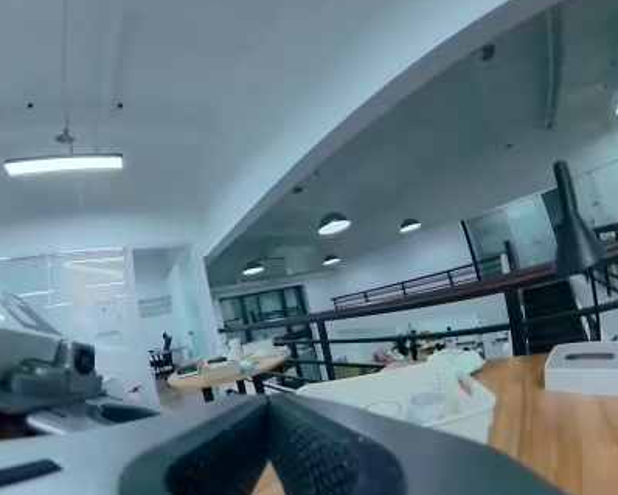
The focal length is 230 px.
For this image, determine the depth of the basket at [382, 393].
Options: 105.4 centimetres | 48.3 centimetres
48.3 centimetres
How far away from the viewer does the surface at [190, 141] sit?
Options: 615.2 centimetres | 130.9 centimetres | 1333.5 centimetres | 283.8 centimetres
283.8 centimetres
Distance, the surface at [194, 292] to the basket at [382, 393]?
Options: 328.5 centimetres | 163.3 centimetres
328.5 centimetres
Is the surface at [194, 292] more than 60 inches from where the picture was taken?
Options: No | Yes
Yes
